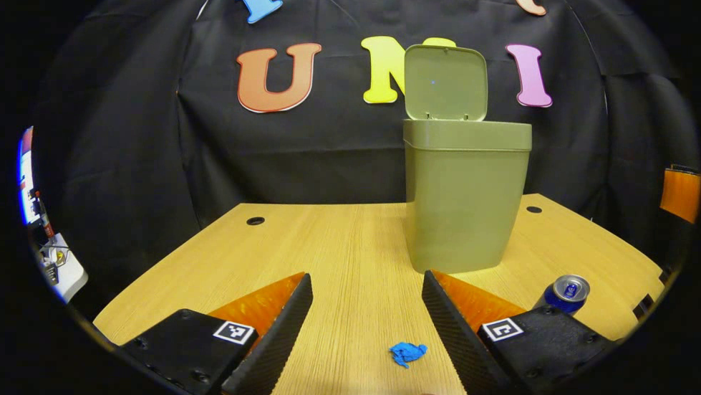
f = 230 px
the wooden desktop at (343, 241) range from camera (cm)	48
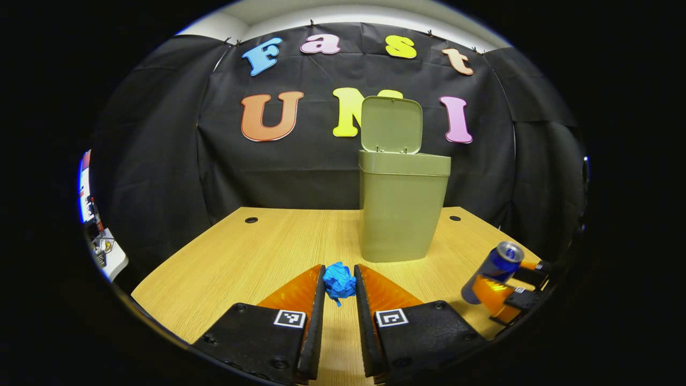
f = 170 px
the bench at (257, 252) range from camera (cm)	39
